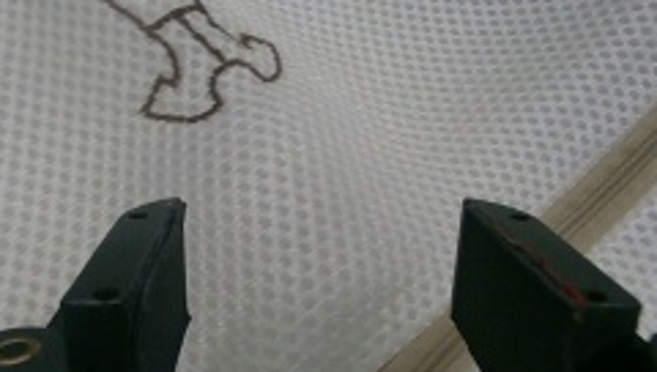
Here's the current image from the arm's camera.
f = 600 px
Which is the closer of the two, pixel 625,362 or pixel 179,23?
Pixel 625,362
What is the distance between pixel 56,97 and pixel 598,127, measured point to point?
16.1 centimeters
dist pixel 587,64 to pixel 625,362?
15.0 centimeters
